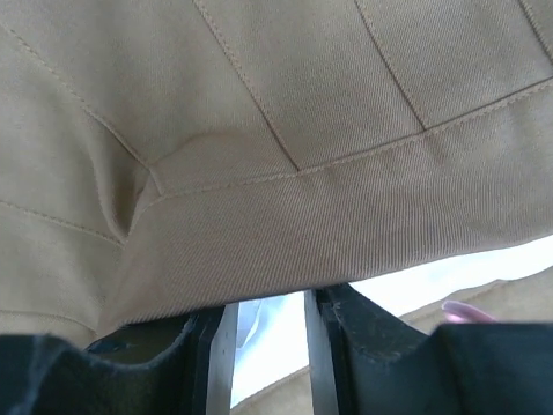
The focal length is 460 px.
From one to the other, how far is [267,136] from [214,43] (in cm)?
2.9

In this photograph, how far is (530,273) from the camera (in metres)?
0.175

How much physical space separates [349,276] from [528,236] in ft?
0.174

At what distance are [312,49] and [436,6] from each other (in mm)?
35

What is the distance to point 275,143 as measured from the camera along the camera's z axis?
0.405 ft

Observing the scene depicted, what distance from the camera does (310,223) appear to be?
0.111 m

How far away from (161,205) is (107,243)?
2.7 cm

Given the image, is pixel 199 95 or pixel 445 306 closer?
pixel 199 95

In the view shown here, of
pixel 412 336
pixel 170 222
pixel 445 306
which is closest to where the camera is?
pixel 412 336

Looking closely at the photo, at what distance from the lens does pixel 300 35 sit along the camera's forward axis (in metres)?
0.121

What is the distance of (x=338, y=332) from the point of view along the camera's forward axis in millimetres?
82

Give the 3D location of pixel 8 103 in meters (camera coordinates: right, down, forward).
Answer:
(-0.069, -0.027, 0.116)

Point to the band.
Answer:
(314, 251)

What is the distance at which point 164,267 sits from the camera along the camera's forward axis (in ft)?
0.339

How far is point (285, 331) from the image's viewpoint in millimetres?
189

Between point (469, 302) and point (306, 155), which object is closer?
point (306, 155)

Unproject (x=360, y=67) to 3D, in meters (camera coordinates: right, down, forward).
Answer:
(0.023, -0.038, 0.122)

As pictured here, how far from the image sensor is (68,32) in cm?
11.4
